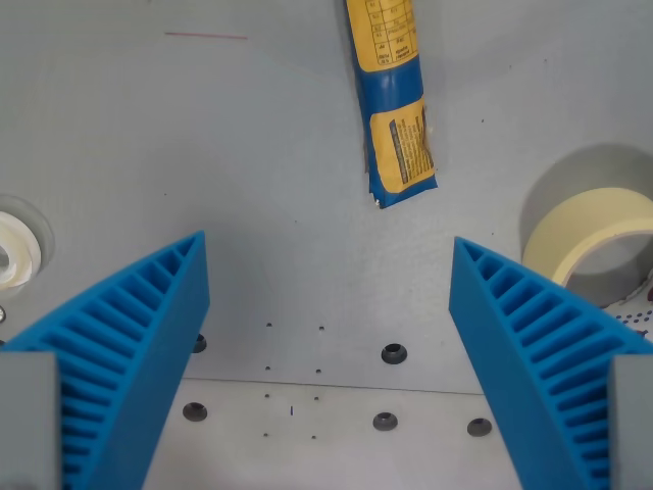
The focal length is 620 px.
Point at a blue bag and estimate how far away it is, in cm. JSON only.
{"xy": [392, 101], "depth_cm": 32.8}
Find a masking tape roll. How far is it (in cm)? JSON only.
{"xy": [591, 240], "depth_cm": 34.1}
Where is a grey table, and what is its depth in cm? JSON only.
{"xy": [204, 153], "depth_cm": 37.1}
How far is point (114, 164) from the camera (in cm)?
37.4
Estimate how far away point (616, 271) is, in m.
0.404
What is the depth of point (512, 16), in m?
0.338
